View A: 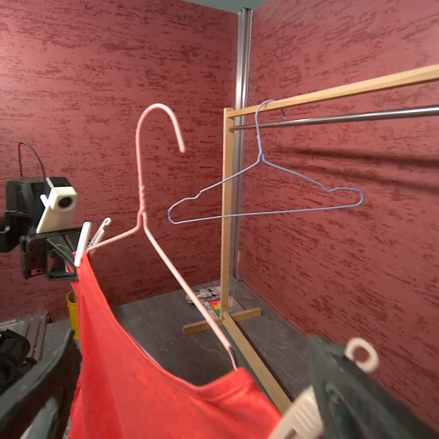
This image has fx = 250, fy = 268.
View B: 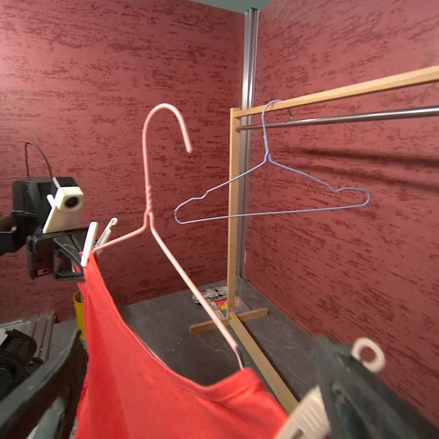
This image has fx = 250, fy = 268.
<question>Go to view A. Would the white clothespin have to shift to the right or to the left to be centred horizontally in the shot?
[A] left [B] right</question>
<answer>B</answer>
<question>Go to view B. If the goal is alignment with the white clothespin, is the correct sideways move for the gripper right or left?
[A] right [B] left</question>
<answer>B</answer>
